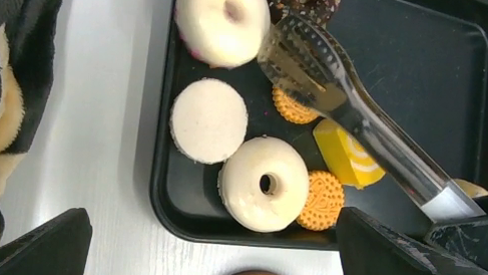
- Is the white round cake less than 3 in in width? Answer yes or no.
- Yes
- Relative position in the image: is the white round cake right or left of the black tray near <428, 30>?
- Left
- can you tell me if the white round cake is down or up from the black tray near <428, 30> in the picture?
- Down
